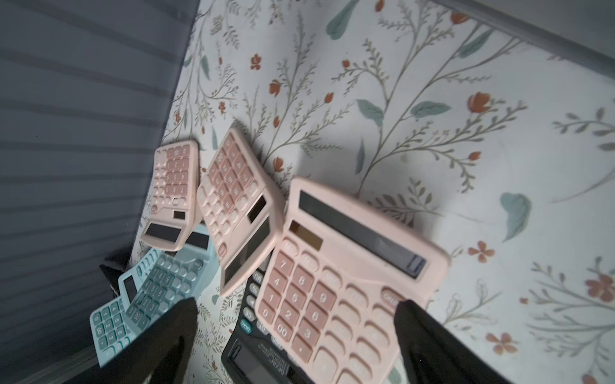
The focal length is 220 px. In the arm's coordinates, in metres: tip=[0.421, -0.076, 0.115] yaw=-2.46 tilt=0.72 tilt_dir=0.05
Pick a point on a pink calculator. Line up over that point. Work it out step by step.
Pink calculator: at (351, 263)
Spot straight below the gripper: (359, 257)
Gap right in the image ~ -0.006 m
Gap up in the image ~ -0.006 m
Image right, in the arm's axes = (cos(yaw), sin(yaw)) = (cos(-2.46), sin(-2.46)) = (-0.777, -0.630)
Image up, in the arm's axes = (-sin(yaw), cos(yaw)) = (0.630, -0.777)
Move = gap right * image right + gap up * image up = -0.006 * (-0.777, -0.630) + (-0.006) * (0.630, -0.777) = (0.001, 0.008) m
Target = tip + move = (0.421, -0.076) + (0.001, 0.008) = (0.422, -0.068) m
Distance to move = sqrt(0.001**2 + 0.008**2) = 0.008 m
Lined up before the move (within 0.02 m)? 0.008 < 0.02, so yes
